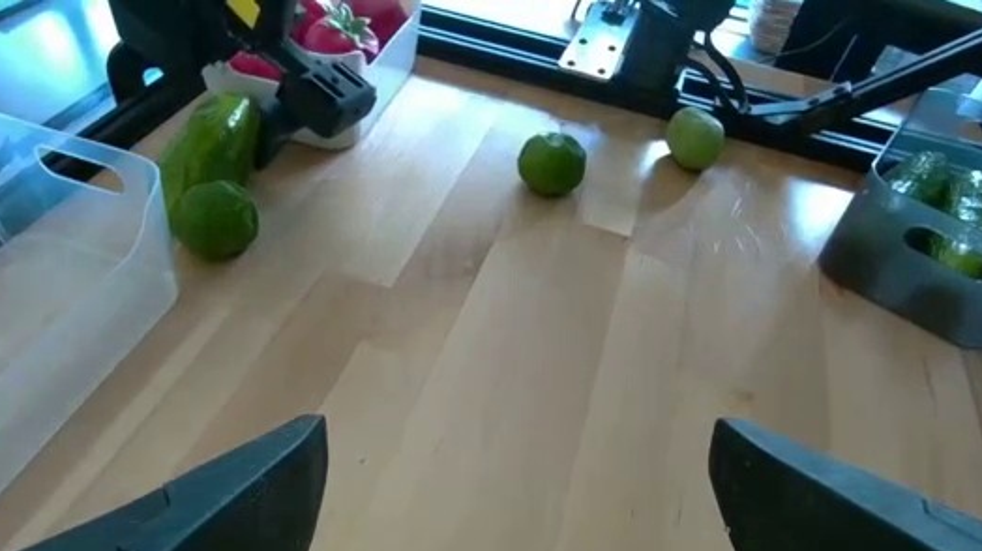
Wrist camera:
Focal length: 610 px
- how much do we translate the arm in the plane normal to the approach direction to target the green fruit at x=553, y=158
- right by 5.5 cm, then up by 3.1 cm
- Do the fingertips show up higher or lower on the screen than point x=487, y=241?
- lower
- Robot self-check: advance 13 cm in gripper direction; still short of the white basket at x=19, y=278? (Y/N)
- Y
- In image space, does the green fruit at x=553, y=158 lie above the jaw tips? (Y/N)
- Y
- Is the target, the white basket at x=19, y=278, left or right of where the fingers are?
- left
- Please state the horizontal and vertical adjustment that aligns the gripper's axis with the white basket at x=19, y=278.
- left by 28.5 cm, then down by 3.3 cm
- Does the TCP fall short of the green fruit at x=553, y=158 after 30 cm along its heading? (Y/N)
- Y
